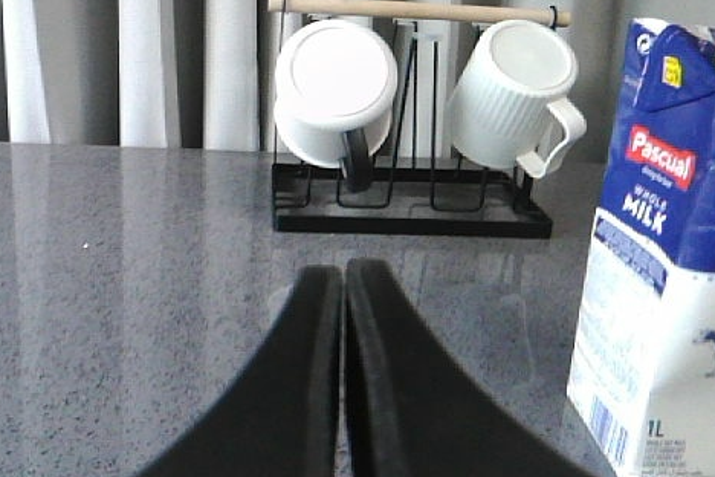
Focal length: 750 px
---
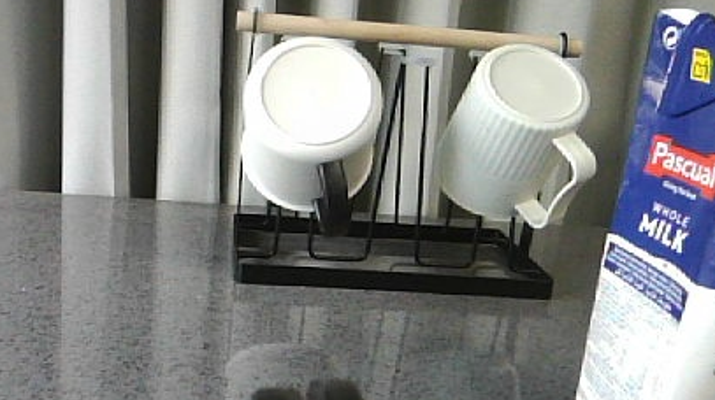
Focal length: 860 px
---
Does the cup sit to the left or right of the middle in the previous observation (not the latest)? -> Right
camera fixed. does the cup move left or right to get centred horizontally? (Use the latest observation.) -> Left
